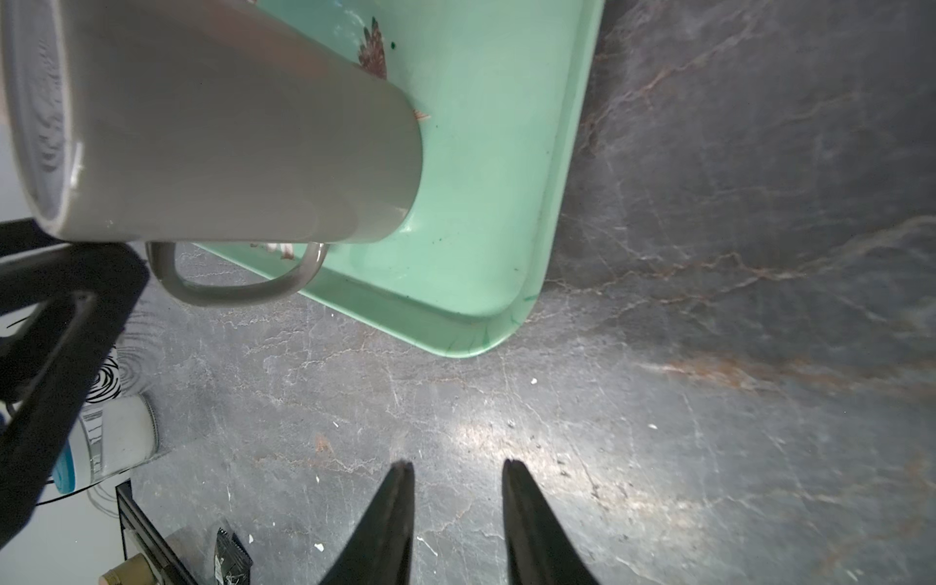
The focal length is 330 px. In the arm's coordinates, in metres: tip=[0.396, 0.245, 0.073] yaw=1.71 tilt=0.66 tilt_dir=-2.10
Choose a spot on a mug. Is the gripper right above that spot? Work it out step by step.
Mug: pixel (196, 126)
Going straight down, the gripper lands at: (531, 402)
Offset right in the picture ≈ -0.061 m
Offset up in the picture ≈ 0.092 m
Picture right, in the arm's axes = (cos(yaw), sin(yaw)) = (cos(1.71), sin(1.71)) = (-0.139, 0.990)
Picture up, in the arm's axes = (-sin(yaw), cos(yaw)) = (-0.990, -0.139)
Move = offset right × picture right + offset up × picture up = -0.061 × (-0.139, 0.990) + 0.092 × (-0.990, -0.139) = (-0.083, -0.073) m
New position = tip + move = (0.396, 0.245) + (-0.083, -0.073) = (0.313, 0.172) m
Length of the move = √((-0.083)² + (-0.073)²) = 0.111 m
Lined up (within 0.02 m)? 0.111 ≥ 0.02, so no
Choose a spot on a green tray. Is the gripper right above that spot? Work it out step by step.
Green tray: pixel (489, 64)
Going straight down, the gripper lands at: (531, 402)
Offset right in the picture ≈ -0.017 m
Offset up in the picture ≈ 0.137 m
Picture right, in the arm's axes = (cos(yaw), sin(yaw)) = (cos(1.71), sin(1.71)) = (-0.139, 0.990)
Picture up, in the arm's axes = (-sin(yaw), cos(yaw)) = (-0.990, -0.139)
Move = offset right × picture right + offset up × picture up = -0.017 × (-0.139, 0.990) + 0.137 × (-0.990, -0.139) = (-0.133, -0.036) m
New position = tip + move = (0.396, 0.245) + (-0.133, -0.036) = (0.263, 0.209) m
Length of the move = √((-0.133)² + (-0.036)²) = 0.138 m
Lined up (within 0.02 m)? 0.138 ≥ 0.02, so no
